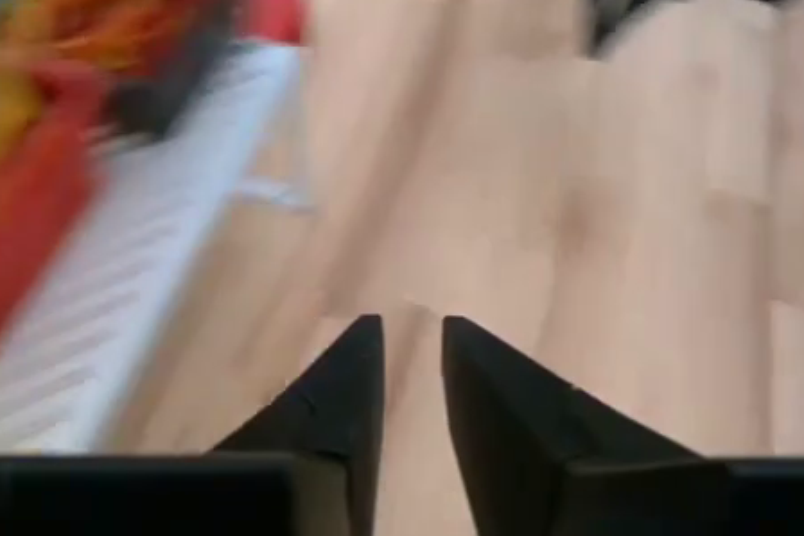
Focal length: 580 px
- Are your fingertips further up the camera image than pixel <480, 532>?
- Yes.
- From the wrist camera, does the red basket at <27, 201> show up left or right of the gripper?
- The answer is left.
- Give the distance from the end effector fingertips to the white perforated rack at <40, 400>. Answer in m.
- It's 0.163m.
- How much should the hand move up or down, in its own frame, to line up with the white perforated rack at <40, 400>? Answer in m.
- Move 0.068m down.
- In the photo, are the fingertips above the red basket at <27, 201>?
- No.
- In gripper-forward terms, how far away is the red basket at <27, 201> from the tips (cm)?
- Something like 9.2cm.
